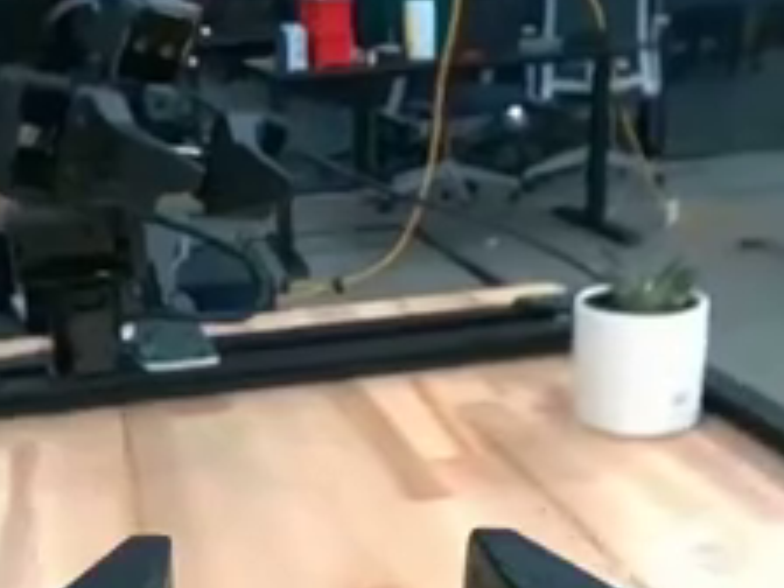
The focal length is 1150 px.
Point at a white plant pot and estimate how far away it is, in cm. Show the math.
Position in the image: (638, 351)
Edges: (575, 359), (704, 368)
Size in pixels = √((704 − 575)² + (368 − 359)²) = 129 px
Actual size ≈ 7.3 cm
Depth = focal length × actual size / size in pixels = 1150 × 7.3 / 129 = 65.1 cm
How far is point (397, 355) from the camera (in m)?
0.81
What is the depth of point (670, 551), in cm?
54.1
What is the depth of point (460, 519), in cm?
58.6
